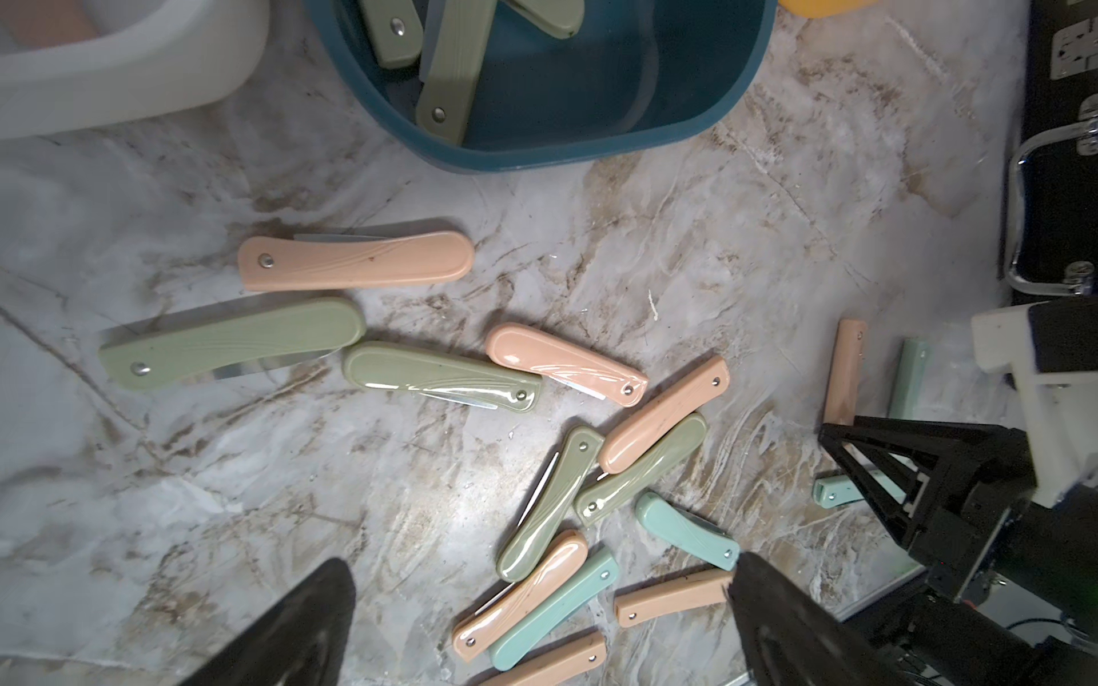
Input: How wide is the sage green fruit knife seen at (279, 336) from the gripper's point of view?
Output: About 2.7 centimeters, judging by the image.
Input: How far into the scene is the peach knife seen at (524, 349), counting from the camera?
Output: It's about 20.1 centimeters away.
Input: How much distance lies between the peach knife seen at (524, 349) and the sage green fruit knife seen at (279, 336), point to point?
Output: approx 11.1 centimeters
